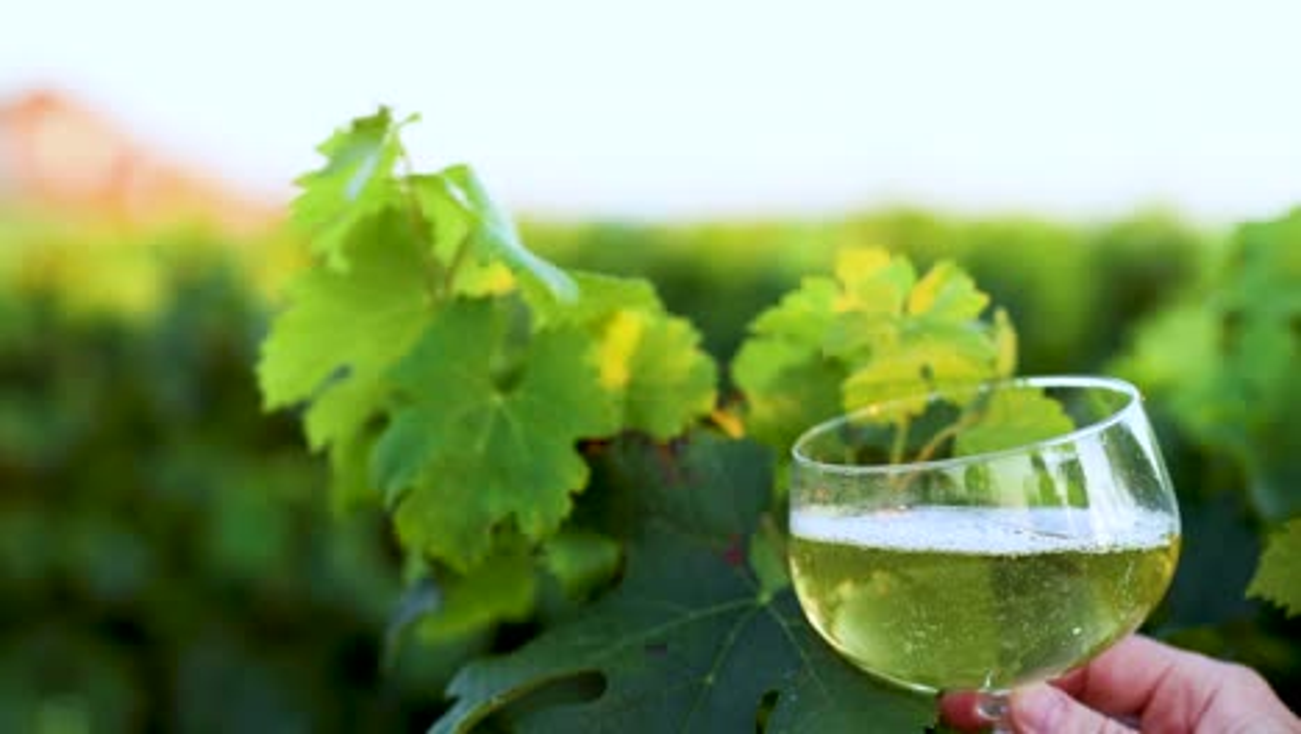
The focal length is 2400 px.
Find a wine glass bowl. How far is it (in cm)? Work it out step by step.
Location: (982, 529)
Endpoints: (790, 563), (1174, 499)
Apparent span = sqrt((1174 - 790)^2 + (563 - 499)^2) = 389 px
Physical span ≈ 9.4 cm
Depth = focal length * physical span / apparent span = 2400 * 9.4 / 389 = 58.0 cm
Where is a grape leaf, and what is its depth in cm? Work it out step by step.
Location: (346, 343)
Endpoints: (334, 499), (387, 212)
Apparent span = sqrt((387 - 334)^2 + (499 - 212)^2) = 292 px
Physical span ≈ 8.5 cm
Depth = focal length * physical span / apparent span = 2400 * 8.5 / 292 = 69.9 cm
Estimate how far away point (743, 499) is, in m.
0.655
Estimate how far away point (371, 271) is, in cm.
69.2
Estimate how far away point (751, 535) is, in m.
0.655
